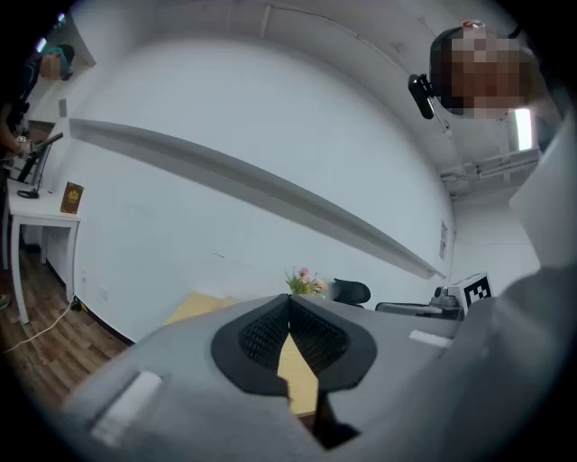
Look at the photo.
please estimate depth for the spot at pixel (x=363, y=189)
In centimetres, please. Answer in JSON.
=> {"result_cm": 85.2}
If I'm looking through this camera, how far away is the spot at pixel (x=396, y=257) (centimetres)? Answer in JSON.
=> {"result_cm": 118.7}
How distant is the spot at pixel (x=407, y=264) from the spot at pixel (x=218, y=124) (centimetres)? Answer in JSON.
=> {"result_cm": 213.7}
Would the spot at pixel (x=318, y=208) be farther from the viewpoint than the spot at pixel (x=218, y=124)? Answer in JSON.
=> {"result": true}
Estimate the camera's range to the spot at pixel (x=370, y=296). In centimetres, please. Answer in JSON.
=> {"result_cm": 87.6}
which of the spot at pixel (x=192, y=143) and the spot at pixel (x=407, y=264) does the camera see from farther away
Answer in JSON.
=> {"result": "spot at pixel (x=407, y=264)"}
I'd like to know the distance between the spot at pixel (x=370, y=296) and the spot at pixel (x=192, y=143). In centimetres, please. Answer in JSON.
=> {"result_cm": 152.1}
